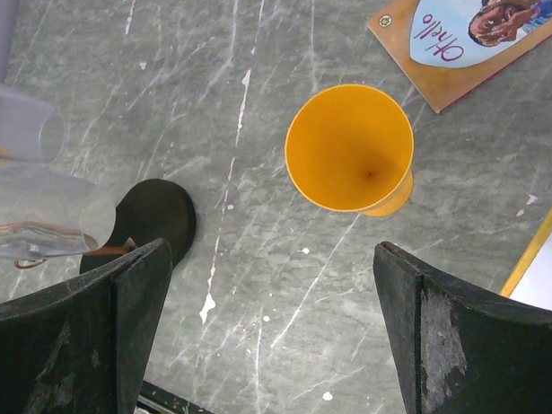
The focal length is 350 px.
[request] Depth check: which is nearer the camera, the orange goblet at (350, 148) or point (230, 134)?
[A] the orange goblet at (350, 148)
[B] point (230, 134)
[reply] A
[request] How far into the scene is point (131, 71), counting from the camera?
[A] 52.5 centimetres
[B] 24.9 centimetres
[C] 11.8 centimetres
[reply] A
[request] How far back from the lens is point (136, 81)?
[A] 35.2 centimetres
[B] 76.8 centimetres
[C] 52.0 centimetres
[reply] C
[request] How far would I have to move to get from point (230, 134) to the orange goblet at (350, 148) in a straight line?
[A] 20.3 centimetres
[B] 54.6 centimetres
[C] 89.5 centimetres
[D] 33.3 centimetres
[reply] A
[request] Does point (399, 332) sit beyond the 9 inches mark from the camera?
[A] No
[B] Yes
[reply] A
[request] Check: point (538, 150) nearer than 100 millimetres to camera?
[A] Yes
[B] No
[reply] B
